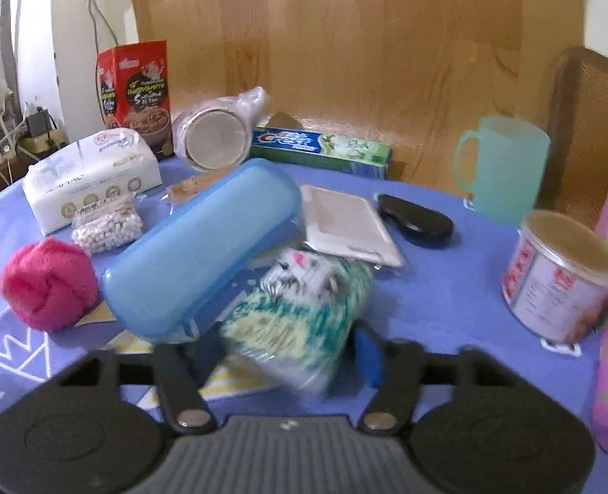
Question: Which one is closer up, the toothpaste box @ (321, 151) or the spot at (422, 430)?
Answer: The spot at (422, 430), I think.

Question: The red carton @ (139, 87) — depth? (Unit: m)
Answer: It's 0.351 m away.

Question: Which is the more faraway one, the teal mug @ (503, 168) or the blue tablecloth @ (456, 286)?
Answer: I think the teal mug.

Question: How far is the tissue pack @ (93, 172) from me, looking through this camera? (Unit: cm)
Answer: The camera is 26.4 cm from the tissue pack @ (93, 172).

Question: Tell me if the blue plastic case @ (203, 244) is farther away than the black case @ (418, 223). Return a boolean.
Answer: false

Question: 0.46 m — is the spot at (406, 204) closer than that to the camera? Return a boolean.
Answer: true

